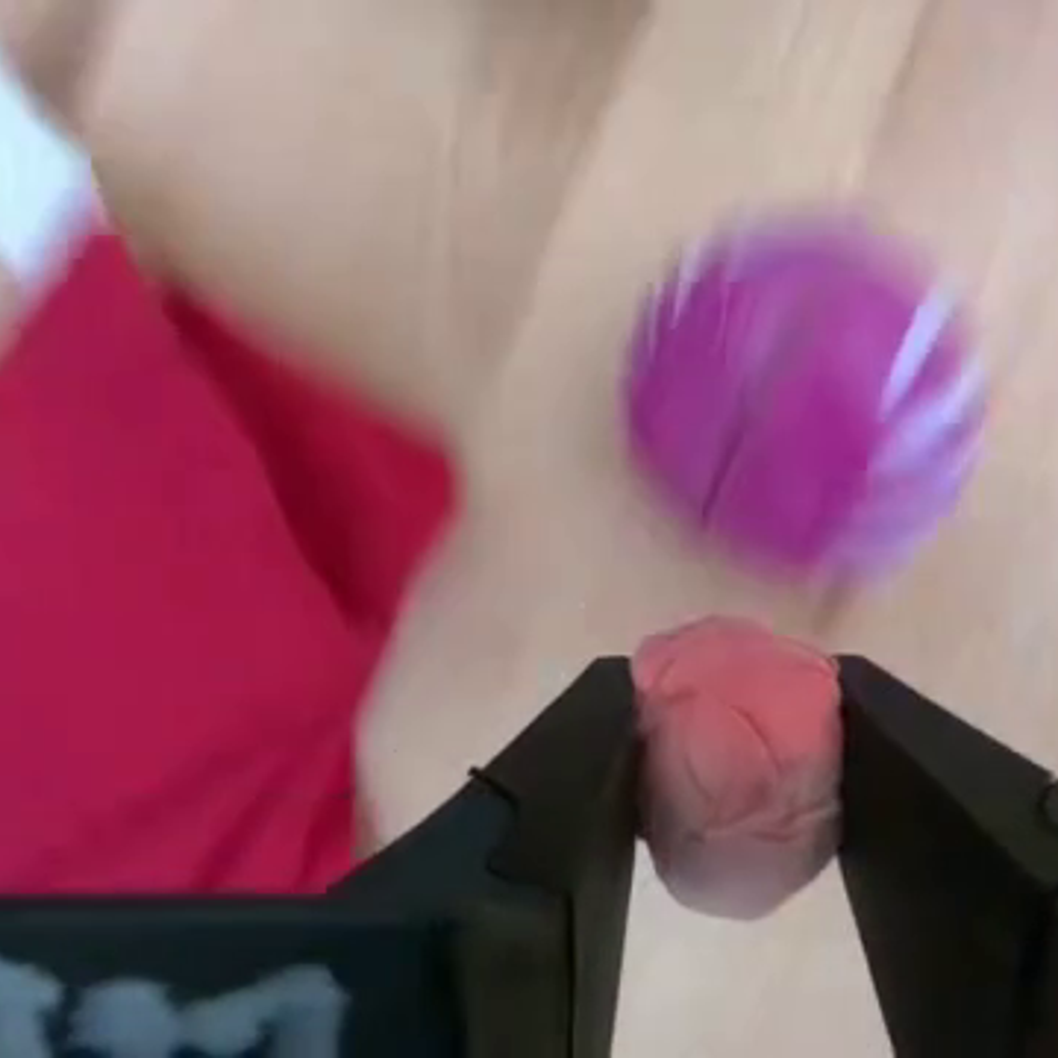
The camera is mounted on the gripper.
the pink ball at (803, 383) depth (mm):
125
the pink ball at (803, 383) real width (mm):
51
